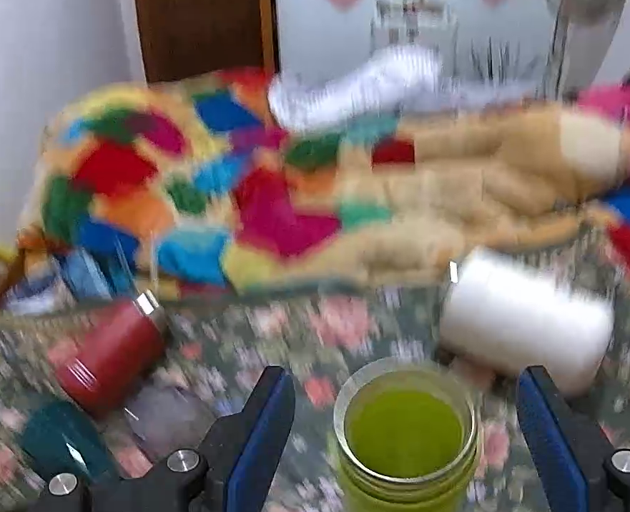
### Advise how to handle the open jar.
Grip it gently around its sides and keep it upright in case its contents spill.

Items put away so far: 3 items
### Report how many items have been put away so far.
3 items

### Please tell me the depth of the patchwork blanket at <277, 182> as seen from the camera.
about 74.8 cm

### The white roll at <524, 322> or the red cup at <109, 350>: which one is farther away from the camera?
the red cup

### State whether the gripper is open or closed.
The gripper is open.

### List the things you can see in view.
Jar, bottle, white cylinder, colorful blanket, floral cloth, gripper

